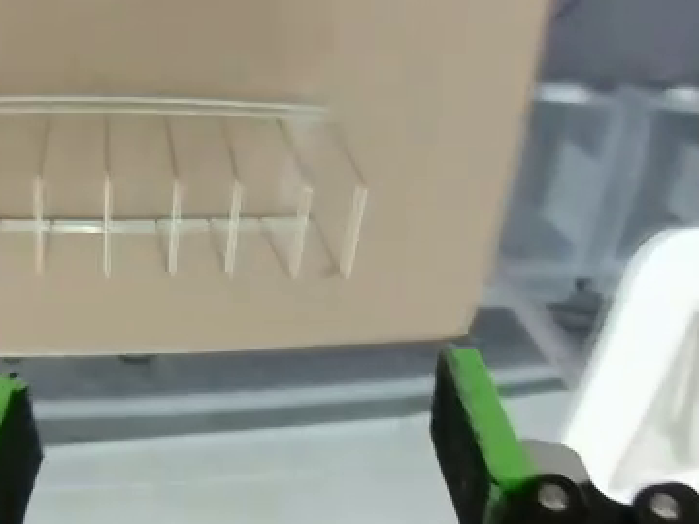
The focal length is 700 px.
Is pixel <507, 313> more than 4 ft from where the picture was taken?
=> yes
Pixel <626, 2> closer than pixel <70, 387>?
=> yes
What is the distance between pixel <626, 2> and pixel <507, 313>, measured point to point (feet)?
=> It's about 3 ft.
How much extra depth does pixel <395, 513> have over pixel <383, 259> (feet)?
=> Looks like 4 ft.
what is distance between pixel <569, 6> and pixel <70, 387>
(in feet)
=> They're about 5 ft apart.
